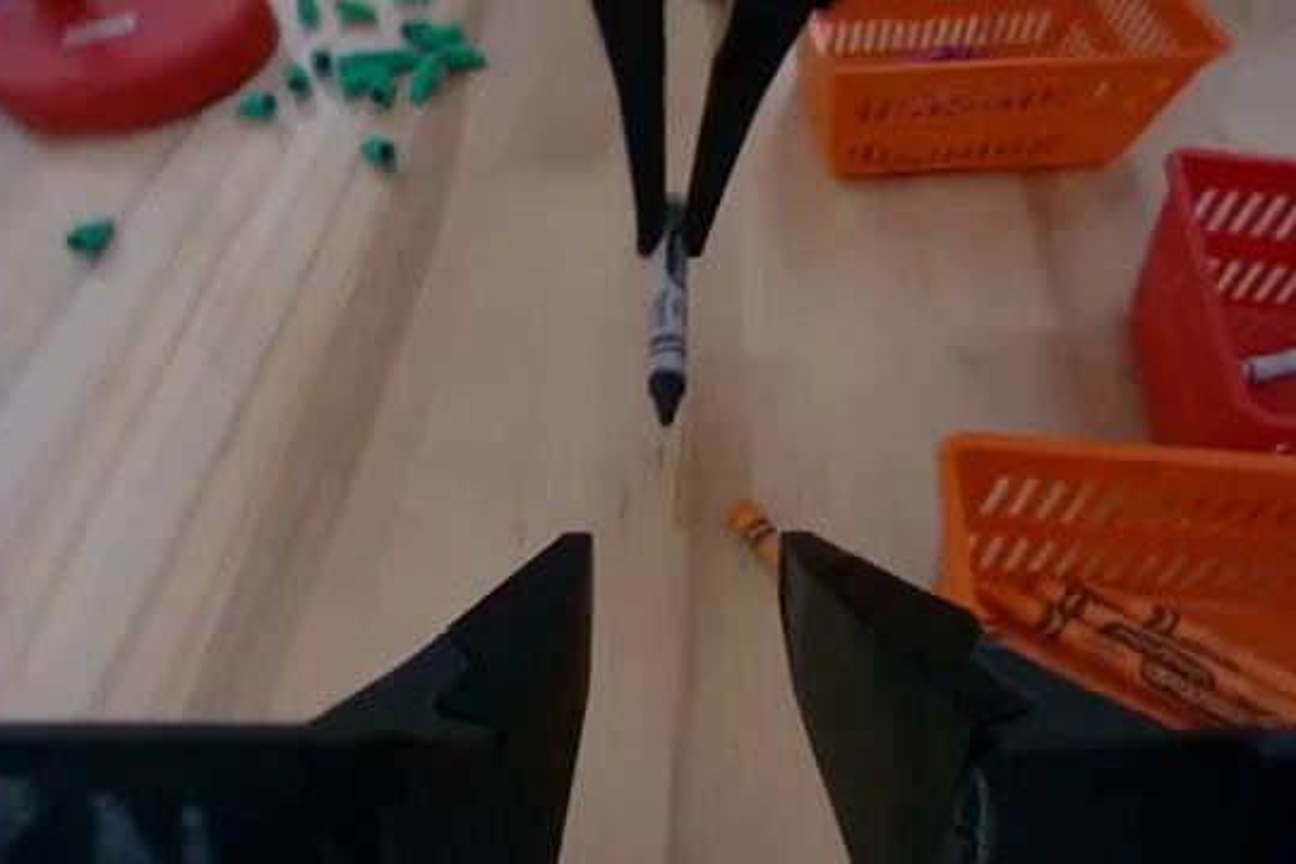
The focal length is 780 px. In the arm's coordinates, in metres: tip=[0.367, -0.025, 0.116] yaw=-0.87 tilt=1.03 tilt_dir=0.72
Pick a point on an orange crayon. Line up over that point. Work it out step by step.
Orange crayon: at (754, 529)
Spot straight below the gripper: (686, 798)
Error right in the image ≈ 0.024 m
Error up in the image ≈ 0.074 m
Image right, in the arm's axes = (cos(yaw), sin(yaw)) = (cos(-0.87), sin(-0.87)) = (0.645, -0.764)
Image up, in the arm's axes = (-sin(yaw), cos(yaw)) = (0.764, 0.645)
Move = error right × image right + error up × image up = 0.024 × (0.645, -0.764) + 0.074 × (0.764, 0.645) = (0.072, 0.029) m
Target = tip + move = (0.367, -0.025) + (0.072, 0.029) = (0.439, 0.004) m
Length of the move = √(0.072² + 0.029²) = 0.078 m
Lined up to begin with (within 0.02 m)? 0.078 ≥ 0.02, so no
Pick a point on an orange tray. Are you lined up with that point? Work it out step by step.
Orange tray: at (1244, 536)
Spot straight below the gripper: (686, 798)
Error right in the image ≈ 0.152 m
Error up in the image ≈ 0.054 m
Image right, in the arm's axes = (cos(yaw), sin(yaw)) = (cos(-0.87), sin(-0.87)) = (0.645, -0.764)
Image up, in the arm's axes = (-sin(yaw), cos(yaw)) = (0.764, 0.645)
Move = error right × image right + error up × image up = 0.152 × (0.645, -0.764) + 0.054 × (0.764, 0.645) = (0.139, -0.081) m
Target = tip + move = (0.367, -0.025) + (0.139, -0.081) = (0.506, -0.106) m
Length of the move = √(0.139² + (-0.081)²) = 0.161 m
Lined up (within 0.02 m)? 0.161 ≥ 0.02, so no
